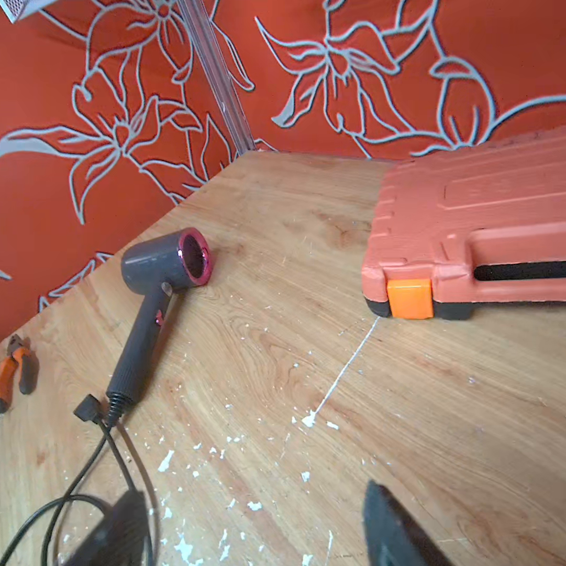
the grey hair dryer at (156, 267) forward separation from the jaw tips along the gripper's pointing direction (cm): 38
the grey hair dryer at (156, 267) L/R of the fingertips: left
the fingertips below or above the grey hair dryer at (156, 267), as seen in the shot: below
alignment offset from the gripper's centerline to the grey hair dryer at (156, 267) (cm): left 14, down 8
